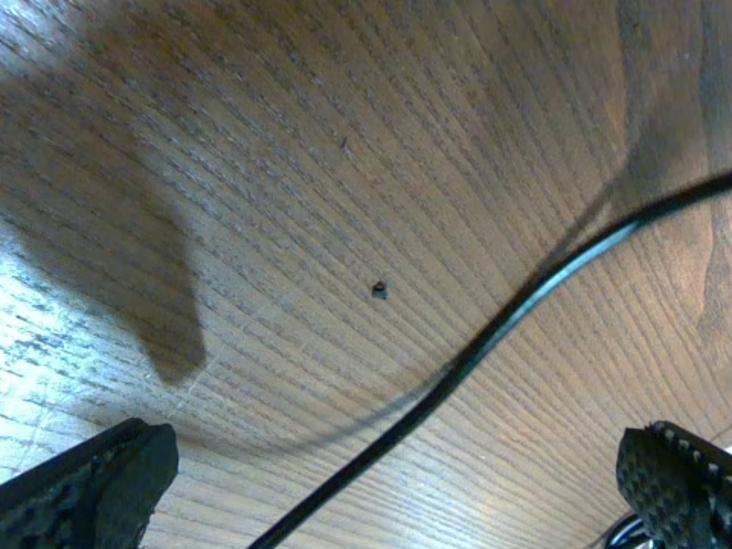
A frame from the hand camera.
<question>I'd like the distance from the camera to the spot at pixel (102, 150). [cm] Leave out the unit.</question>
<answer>7.7</answer>
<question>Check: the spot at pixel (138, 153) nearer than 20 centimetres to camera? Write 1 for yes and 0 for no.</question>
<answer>1</answer>
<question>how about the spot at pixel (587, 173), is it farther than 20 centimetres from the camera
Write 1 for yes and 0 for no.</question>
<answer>0</answer>
